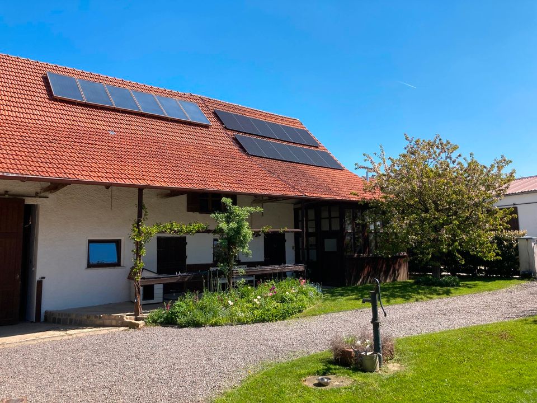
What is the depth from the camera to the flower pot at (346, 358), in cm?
569.9
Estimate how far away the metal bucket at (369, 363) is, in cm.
537.9
